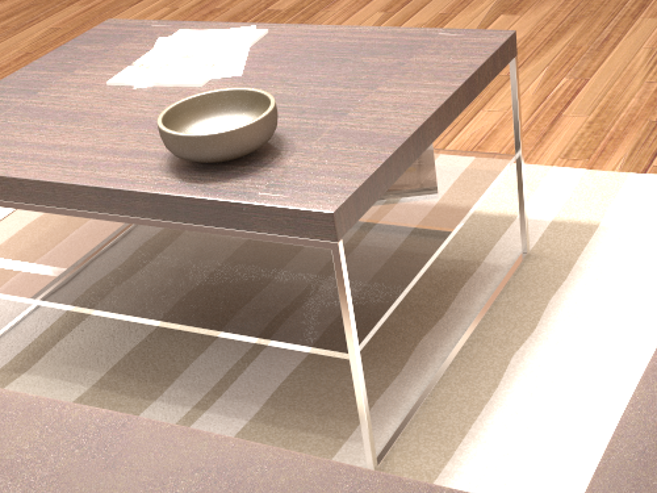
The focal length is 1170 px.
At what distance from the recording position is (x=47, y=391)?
8.43 feet

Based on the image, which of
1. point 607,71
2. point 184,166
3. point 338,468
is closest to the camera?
point 338,468

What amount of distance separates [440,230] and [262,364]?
49 centimetres

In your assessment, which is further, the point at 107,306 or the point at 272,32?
the point at 272,32

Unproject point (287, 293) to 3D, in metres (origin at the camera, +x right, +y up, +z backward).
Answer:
(-0.08, -0.09, -2.27)

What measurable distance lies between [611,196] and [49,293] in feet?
4.71

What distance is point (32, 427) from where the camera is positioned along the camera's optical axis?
148 centimetres

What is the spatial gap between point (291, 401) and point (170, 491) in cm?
109

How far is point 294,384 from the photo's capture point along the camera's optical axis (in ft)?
8.05

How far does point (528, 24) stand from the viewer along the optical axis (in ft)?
13.9

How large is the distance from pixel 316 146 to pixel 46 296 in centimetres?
68

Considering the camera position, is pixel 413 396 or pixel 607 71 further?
pixel 607 71

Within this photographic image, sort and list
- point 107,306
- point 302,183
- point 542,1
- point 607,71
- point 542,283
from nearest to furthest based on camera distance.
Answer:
point 302,183, point 107,306, point 542,283, point 607,71, point 542,1

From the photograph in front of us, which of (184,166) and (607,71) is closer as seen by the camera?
(184,166)

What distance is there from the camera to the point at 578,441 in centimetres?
215

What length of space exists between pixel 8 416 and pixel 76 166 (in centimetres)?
80

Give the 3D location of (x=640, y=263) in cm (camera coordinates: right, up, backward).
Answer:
(72, -4, -267)

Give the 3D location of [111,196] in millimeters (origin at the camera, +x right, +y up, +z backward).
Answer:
(-393, 89, -2122)

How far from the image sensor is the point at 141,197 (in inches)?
82.2

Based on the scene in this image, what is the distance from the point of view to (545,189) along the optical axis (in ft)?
10.1

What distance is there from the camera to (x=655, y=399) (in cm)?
136

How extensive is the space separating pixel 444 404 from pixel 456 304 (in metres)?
0.38

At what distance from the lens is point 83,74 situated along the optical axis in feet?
8.83
